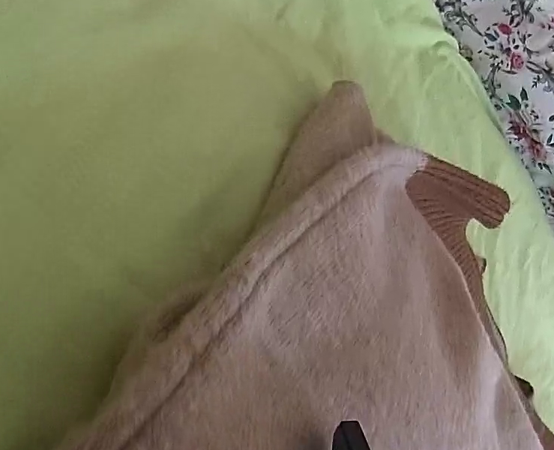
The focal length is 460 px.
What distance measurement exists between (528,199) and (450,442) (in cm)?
36.3

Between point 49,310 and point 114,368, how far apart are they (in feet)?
0.076

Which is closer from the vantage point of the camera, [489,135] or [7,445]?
[7,445]

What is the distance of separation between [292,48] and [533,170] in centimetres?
30.3

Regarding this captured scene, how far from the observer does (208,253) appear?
0.514 feet

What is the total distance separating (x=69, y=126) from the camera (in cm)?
13.4

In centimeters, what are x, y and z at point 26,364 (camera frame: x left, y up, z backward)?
(5.9, -3.1, -9.4)

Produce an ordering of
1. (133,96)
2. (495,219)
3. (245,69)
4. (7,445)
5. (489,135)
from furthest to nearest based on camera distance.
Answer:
(489,135) → (495,219) → (245,69) → (133,96) → (7,445)

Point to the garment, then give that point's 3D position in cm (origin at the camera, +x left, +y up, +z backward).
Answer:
[333, 378], at (-1.7, -4.4, -12.9)

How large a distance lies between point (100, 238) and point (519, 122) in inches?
16.77

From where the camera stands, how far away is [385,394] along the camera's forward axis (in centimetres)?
14.1

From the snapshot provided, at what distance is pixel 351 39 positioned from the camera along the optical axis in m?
0.341

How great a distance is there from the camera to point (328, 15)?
0.329 metres

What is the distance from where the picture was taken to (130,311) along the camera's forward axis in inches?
4.89

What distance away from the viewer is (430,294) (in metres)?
0.190

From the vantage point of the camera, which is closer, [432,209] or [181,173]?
[181,173]

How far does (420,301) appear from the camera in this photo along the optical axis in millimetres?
180

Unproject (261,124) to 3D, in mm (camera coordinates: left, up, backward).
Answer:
(7, 48, -220)
